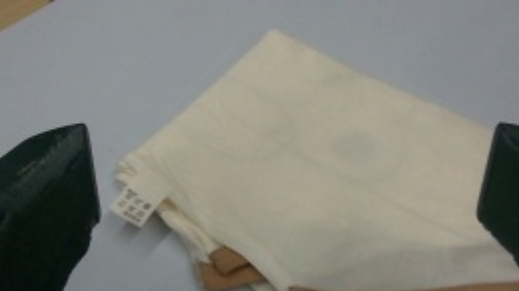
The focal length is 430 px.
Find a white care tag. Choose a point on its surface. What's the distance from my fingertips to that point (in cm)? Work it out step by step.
Where the fingertips would meet: at (296, 184), depth ~ 11.2 cm
White care tag: at (144, 194), depth ~ 20.4 cm
Ahead = object depth - fingertip depth = 20.4 - 11.2 = 9.2 cm
Right of the fingertips ~ -6.3 cm
Down from the fingertips ~ 1.0 cm
Straight-line distance = sqrt(ahead**2 + right**2 + down**2) = sqrt(9.2**2 + (-6.3)**2 + 1.0**2) = 11.2 cm
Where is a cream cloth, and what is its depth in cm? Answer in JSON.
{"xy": [314, 172], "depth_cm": 22.2}
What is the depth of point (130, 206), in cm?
20.0
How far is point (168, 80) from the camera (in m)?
0.26
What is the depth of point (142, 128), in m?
0.24
